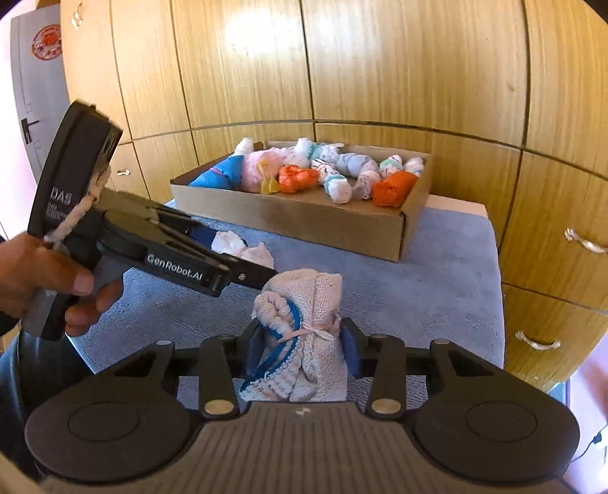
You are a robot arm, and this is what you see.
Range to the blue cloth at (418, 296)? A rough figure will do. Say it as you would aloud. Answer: one hundred eighty-three millimetres
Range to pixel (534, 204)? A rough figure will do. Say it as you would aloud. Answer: two hundred eighty-five millimetres
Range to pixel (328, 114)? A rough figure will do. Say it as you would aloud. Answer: three hundred seventy-seven millimetres
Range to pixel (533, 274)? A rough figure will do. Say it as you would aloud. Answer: three hundred thirty-eight millimetres
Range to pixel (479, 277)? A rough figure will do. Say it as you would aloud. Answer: one hundred ninety millimetres
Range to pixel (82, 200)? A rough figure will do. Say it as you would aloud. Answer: one hundred six millimetres
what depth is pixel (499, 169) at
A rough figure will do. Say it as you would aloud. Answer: two hundred ninety-three millimetres
